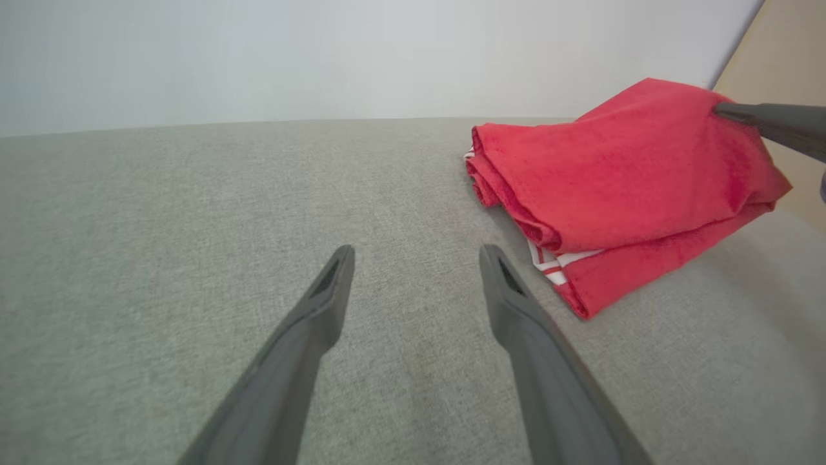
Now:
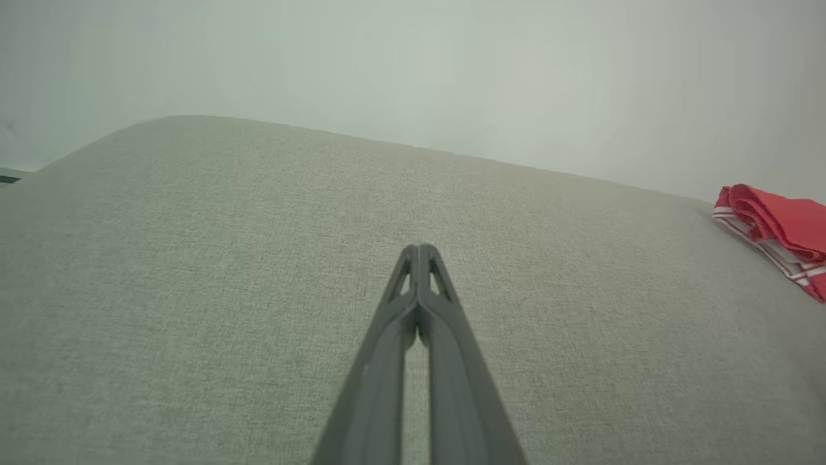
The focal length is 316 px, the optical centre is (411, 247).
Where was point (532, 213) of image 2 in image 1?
[380, 194]
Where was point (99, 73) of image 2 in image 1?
out of view
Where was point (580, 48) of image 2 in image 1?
out of view
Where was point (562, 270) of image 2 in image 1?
[428, 280]
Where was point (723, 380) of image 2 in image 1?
[661, 372]
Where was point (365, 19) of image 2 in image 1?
out of view
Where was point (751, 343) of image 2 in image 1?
[674, 295]
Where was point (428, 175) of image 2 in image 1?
[216, 175]
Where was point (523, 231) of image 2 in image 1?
[367, 229]
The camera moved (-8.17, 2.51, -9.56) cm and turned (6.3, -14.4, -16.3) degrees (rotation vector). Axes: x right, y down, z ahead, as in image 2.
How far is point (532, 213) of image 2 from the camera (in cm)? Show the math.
Match in image 1: (380, 194)
Lens distortion: small
With the camera's turn undone = (380, 194) rotated by (-6.3, 14.4, 16.3) degrees = (470, 233)
Disparity in x = 470 − 532 = -62 px
Pixels from centre = 470 − 411 = 59 px
Depth = (focal length × move right − pixels from centre × move ahead) / disparity = (316 × (-8.17) − 59 × (-9.56)) / (-62) = (-2581.72 − (-564.04)) / (-62) = -2017.68 / (-62) = 32.5 cm
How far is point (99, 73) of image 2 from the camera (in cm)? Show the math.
Match in image 1: out of view, so can't triangulate
Depth ≈ 54.3 cm
